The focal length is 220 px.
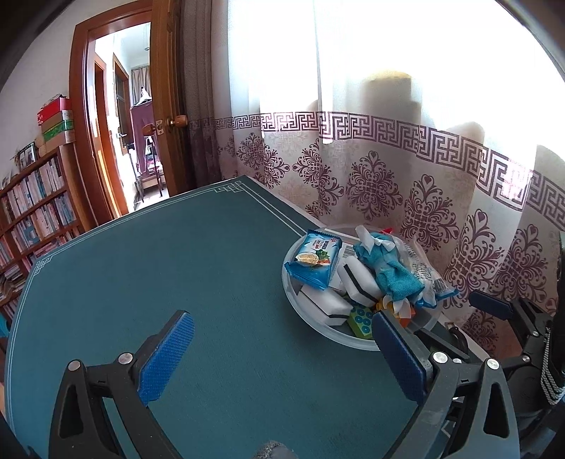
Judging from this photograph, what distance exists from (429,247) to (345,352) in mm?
230

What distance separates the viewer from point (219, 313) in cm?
26.5

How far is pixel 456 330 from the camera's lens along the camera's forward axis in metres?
0.212

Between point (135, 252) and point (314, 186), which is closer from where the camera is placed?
point (135, 252)

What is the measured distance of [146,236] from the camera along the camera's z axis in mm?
406

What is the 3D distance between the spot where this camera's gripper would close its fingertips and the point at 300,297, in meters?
0.116

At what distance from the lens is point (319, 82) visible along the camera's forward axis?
11.03 inches

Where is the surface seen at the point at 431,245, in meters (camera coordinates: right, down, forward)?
(0.245, -0.005, 0.304)

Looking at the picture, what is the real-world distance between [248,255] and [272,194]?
239 mm

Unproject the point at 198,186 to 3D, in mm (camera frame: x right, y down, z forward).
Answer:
(-456, -329, 1060)

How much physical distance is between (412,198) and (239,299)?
0.296 metres

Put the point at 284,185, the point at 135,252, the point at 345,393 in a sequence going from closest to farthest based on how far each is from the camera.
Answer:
the point at 345,393
the point at 135,252
the point at 284,185

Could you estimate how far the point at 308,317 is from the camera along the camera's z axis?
0.221m

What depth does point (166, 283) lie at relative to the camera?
0.996ft

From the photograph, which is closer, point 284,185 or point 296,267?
point 296,267

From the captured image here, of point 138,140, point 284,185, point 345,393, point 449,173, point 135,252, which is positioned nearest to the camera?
point 345,393

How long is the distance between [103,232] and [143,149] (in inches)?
95.65

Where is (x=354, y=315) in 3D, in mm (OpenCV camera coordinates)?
(82, 78, 238)

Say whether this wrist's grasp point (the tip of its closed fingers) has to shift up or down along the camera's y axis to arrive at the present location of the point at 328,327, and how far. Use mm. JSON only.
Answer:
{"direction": "down", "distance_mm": 45}

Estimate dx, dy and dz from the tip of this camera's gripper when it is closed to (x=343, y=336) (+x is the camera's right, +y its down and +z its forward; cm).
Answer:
(5.9, 5.2, 6.8)

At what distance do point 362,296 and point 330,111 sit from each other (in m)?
0.284

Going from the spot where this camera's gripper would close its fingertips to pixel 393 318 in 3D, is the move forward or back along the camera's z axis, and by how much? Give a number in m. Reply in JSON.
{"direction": "back", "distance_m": 0.037}

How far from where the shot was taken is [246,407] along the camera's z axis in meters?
0.171

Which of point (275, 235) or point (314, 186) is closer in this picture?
point (275, 235)

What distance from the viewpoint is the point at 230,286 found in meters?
0.303

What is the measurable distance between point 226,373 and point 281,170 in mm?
470

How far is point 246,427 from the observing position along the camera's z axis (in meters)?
0.153
